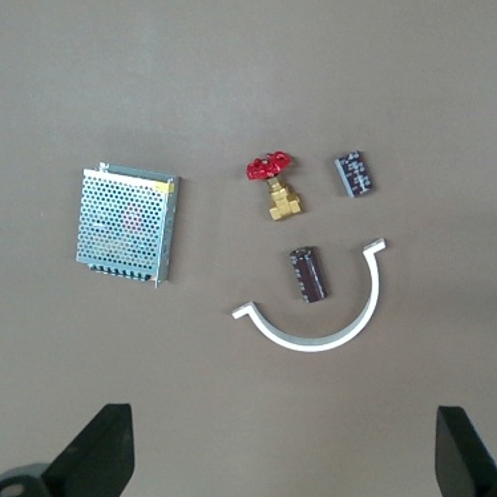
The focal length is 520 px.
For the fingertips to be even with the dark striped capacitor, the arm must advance 17.2in.
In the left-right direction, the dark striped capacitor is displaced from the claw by 0.1in right.
